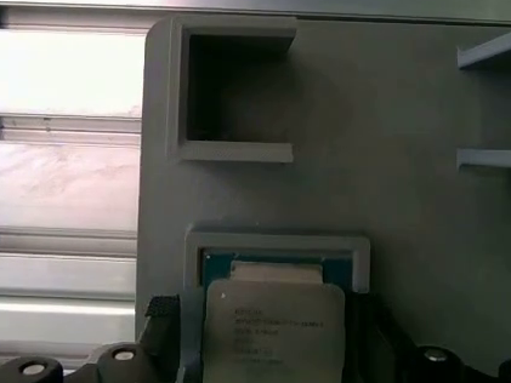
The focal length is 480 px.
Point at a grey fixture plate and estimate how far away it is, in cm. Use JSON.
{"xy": [399, 131], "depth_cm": 16.3}
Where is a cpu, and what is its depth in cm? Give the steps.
Pixel: (274, 329)
Opposite edges: (203, 334), (345, 334)
Apparent size = 345 - 203 = 142 px
Actual size ≈ 4.3 cm
Depth = focal length · actual size / apparent size = 480 · 4.3 / 142 = 14.5 cm
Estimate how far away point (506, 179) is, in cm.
16.3
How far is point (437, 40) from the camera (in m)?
0.165
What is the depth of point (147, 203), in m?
0.161
